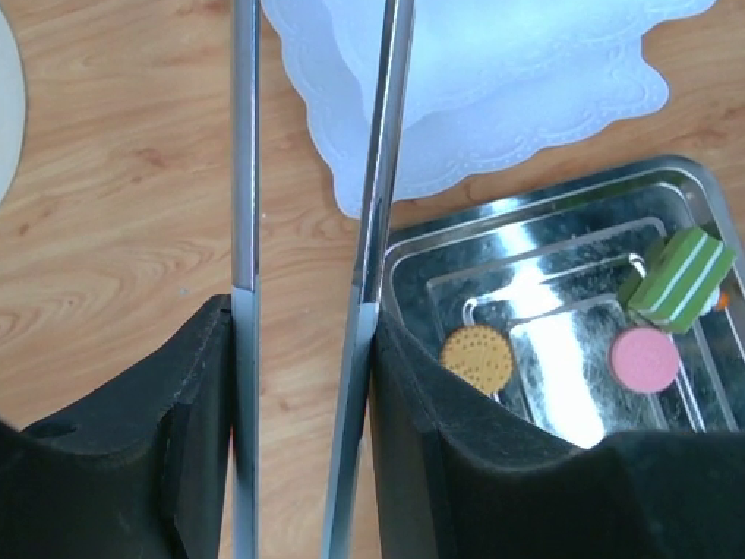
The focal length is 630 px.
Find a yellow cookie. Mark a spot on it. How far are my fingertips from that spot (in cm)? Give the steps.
Where the fingertips would meet: at (305, 320), depth ≈ 14.9 cm
Yellow cookie: at (476, 353), depth ≈ 43.7 cm
Ahead = object depth - fingertip depth = 43.7 - 14.9 = 28.8 cm
Right of the fingertips ≈ 11.7 cm
Down from the fingertips ≈ 5.9 cm
Straight-line distance = √(ahead² + right² + down²) = √(28.8² + 11.7² + 5.9²) = 31.6 cm
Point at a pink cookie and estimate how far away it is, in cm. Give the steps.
Pixel: (644, 359)
Opposite edges: (609, 360), (678, 360)
Size in pixels = 678 - 609 = 69 px
Physical size ≈ 4.7 cm
Distance from the camera = focal length × physical size / size in pixels = 630 × 4.7 / 69 = 42.9 cm
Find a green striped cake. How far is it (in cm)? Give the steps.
Pixel: (691, 261)
Opposite edges: (647, 320), (710, 237)
Size in pixels = √((710 - 647)² + (320 - 237)²) = 104 px
Physical size ≈ 6.9 cm
Distance from the camera = focal length × physical size / size in pixels = 630 × 6.9 / 104 = 41.8 cm
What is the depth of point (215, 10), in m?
0.50
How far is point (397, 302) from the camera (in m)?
0.46
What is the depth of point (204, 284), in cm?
47.1
